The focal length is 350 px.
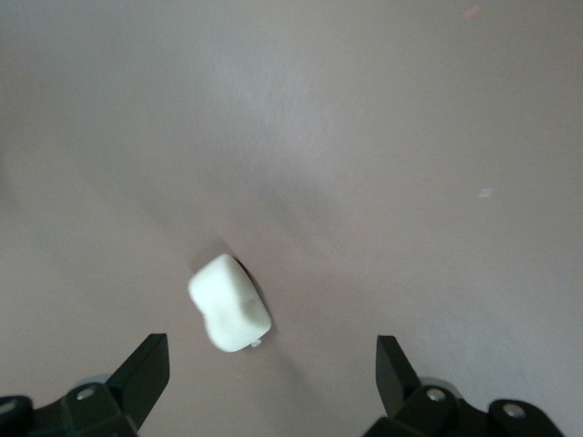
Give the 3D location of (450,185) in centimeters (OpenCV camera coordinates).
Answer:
(10.6, -2.5, 23.8)

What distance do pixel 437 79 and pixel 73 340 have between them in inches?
13.27

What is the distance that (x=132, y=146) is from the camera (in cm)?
26.8

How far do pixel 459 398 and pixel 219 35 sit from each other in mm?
264

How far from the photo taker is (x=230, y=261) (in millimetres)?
247

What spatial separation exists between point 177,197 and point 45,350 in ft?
0.56

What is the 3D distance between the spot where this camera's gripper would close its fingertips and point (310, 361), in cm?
10.1

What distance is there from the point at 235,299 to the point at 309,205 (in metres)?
0.08

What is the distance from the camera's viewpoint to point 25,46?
278 mm

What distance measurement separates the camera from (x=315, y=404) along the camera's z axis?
256 millimetres

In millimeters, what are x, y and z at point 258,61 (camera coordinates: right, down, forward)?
(-26, -116, 253)

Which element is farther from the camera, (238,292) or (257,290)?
(257,290)

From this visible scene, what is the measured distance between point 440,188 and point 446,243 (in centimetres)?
3.8

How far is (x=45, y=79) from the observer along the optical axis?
0.906ft

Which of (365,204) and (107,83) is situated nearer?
(365,204)

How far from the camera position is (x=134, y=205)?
0.884 feet

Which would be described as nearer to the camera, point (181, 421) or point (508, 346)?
point (508, 346)

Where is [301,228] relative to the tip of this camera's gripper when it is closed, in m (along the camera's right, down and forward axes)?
(0.015, -0.058, 0.089)

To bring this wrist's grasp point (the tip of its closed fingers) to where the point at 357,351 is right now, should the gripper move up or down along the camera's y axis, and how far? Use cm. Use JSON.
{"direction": "down", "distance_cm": 3.0}

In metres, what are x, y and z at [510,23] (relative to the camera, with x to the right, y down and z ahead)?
(0.142, -0.131, 0.229)

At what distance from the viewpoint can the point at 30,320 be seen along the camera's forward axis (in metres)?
0.28

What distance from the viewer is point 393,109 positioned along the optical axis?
24.1cm

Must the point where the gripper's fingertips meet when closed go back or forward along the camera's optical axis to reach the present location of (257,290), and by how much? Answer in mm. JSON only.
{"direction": "forward", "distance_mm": 95}

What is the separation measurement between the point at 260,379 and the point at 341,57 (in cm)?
23.9

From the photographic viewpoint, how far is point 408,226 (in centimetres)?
24.3
